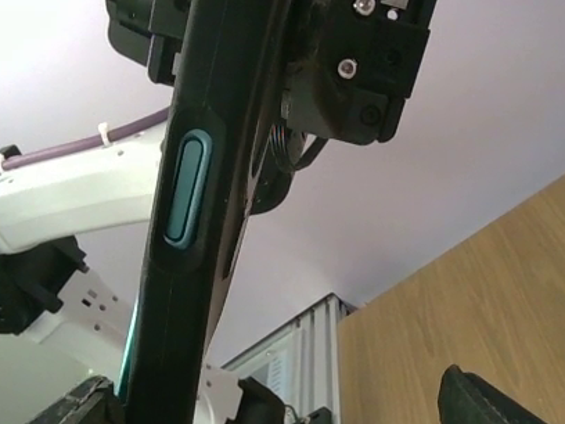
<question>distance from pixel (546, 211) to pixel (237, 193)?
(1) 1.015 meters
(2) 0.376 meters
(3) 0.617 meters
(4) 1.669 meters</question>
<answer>3</answer>
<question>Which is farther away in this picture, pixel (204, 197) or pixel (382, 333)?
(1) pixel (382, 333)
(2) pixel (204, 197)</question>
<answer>1</answer>
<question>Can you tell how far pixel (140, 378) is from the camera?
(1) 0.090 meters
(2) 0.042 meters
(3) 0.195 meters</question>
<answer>1</answer>
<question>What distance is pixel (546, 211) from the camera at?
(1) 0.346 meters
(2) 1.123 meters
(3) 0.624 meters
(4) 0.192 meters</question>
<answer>3</answer>
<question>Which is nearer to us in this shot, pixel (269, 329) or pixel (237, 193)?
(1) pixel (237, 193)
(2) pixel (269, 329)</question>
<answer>1</answer>
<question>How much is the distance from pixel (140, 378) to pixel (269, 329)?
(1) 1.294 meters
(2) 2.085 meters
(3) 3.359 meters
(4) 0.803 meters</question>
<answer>4</answer>
